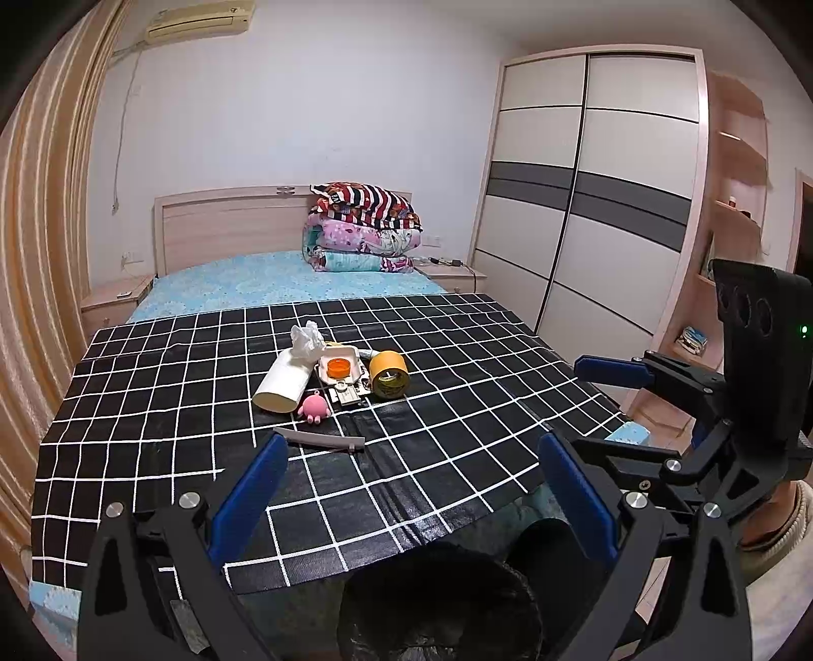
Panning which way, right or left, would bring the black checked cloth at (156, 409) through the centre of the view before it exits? Left.
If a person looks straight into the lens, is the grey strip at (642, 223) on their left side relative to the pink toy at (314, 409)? Yes.
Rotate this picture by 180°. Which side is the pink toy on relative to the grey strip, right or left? Right.
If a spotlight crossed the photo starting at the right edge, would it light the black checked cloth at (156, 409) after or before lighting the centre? After.
